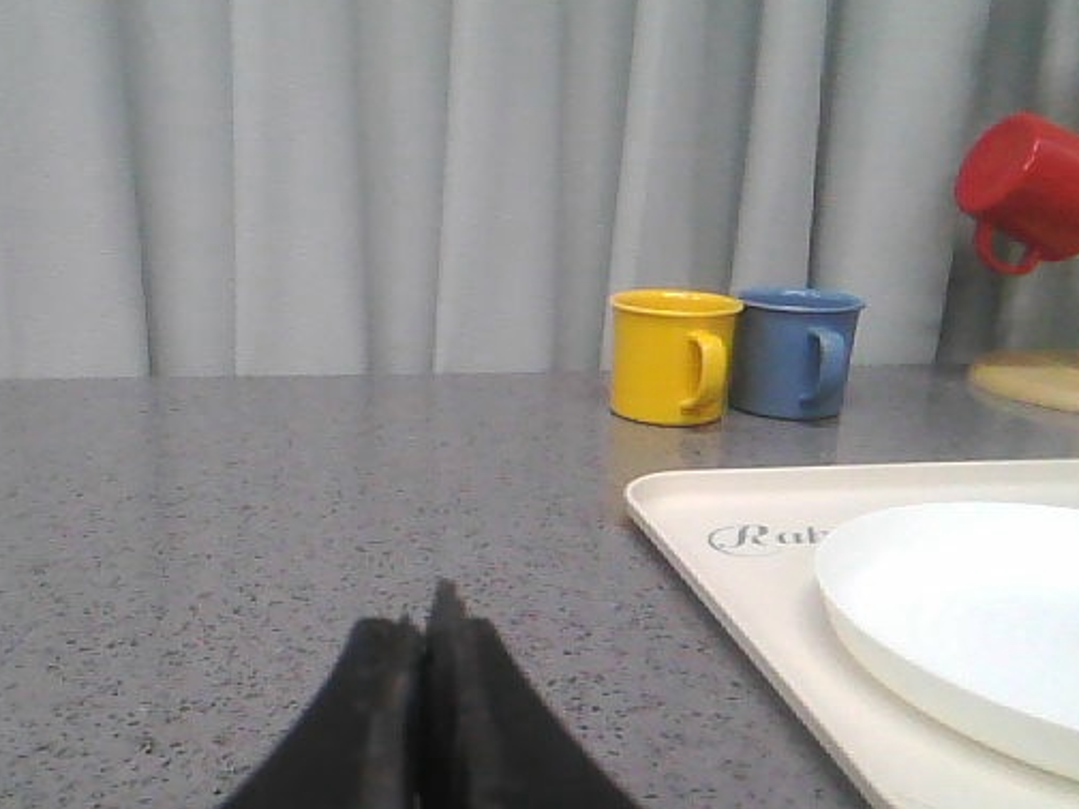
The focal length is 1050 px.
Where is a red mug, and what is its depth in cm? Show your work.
Location: (1032, 180)
Endpoints: (1009, 116), (1067, 257)
Apparent size = √((1067 - 1009)² + (257 - 116)²) = 152 px
True size ≈ 9.3 cm
Depth = focal length · true size / apparent size = 1050 · 9.3 / 152 = 64.2 cm
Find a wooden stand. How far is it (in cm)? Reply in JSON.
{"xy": [1071, 382], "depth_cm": 67.6}
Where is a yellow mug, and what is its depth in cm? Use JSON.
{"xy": [671, 334], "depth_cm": 59.0}
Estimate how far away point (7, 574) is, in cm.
40.5
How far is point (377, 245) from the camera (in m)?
0.71
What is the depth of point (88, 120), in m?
0.65
